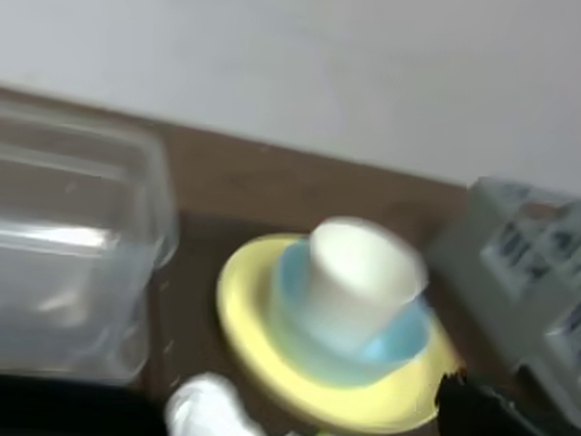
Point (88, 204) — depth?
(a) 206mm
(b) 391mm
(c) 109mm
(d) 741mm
(b) 391mm
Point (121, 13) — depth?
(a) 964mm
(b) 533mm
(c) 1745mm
(b) 533mm
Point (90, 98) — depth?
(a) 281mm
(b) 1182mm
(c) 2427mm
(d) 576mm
(d) 576mm
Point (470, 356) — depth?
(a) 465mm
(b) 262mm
(a) 465mm
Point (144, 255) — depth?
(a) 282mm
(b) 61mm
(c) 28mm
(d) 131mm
(a) 282mm
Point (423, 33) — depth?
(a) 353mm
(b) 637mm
(b) 637mm
